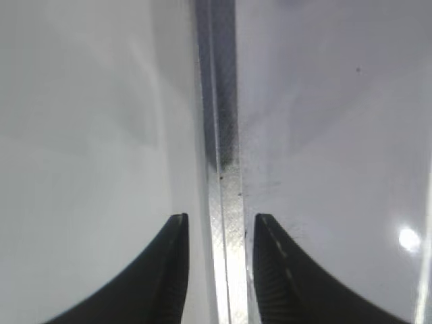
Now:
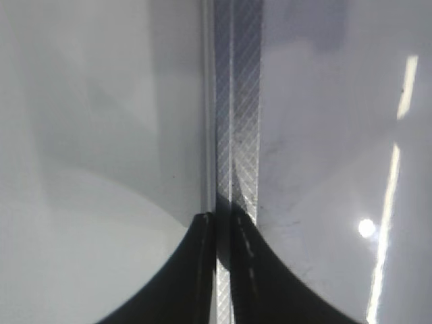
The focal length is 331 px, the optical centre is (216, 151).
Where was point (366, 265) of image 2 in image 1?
[348, 226]
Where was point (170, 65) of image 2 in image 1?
[169, 59]
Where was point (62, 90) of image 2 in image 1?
[91, 81]
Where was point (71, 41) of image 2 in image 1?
[96, 45]
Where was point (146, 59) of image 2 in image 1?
[150, 56]
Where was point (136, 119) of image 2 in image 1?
[145, 102]
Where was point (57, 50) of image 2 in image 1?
[87, 52]
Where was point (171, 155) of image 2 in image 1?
[174, 130]
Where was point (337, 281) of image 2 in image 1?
[322, 240]
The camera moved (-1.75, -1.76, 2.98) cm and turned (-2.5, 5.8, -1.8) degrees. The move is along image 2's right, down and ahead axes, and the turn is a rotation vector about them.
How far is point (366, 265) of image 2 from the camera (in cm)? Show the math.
Same point in image 1: (348, 226)
Lens distortion: small
With the camera's turn undone = (348, 226) rotated by (2.5, -5.8, 1.8) degrees = (308, 212)
Disparity in x = 308 - 366 = -58 px
Pixels from centre = 308 - 216 = 92 px
Depth = (focal length * move right - pixels from centre * move ahead) / disparity = (331 * (-1.75) - 92 * 2.98) / (-58) = (-579.25 - 274.16) / (-58) = -853.41 / (-58) = 14.7 cm
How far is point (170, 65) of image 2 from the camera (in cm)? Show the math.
Same point in image 1: (169, 59)
Lens distortion: small
With the camera's turn undone = (169, 59) rotated by (2.5, -5.8, 1.8) degrees = (137, 39)
Disparity in x = 137 - 170 = -33 px
Pixels from centre = 137 - 216 = -79 px
Depth = (focal length * move right - pixels from centre * move ahead) / disparity = (331 * (-1.75) - (-79) * 2.98) / (-33) = (-579.25 - (-235.42)) / (-33) = -343.83 / (-33) = 10.4 cm
